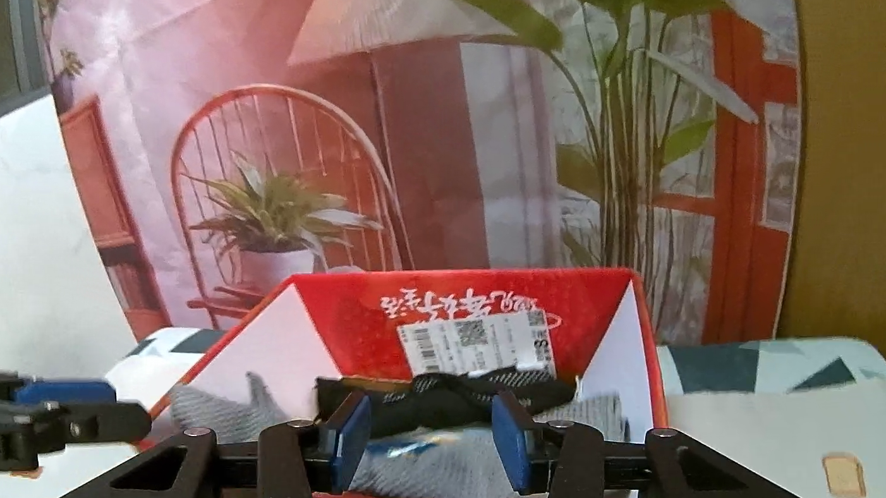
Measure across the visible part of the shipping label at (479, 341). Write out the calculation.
True span ~ 13.2 cm
Edge pixels: (402, 343), (549, 341)
Apparent span = sqrt((549 - 402)**2 + (343 - 341)**2) = 147 px
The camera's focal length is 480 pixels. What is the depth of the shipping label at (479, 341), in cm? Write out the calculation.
Distance from the camera = focal length * true span / apparent span = 480 * 13.2 / 147 = 43.1 cm
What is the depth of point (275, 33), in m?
0.54
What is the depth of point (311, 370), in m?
0.44
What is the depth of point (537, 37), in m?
0.46
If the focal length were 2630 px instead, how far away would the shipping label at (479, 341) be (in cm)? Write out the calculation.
Distance from the camera = focal length * true span / apparent span = 2630 * 13.2 / 147 = 236.2 cm
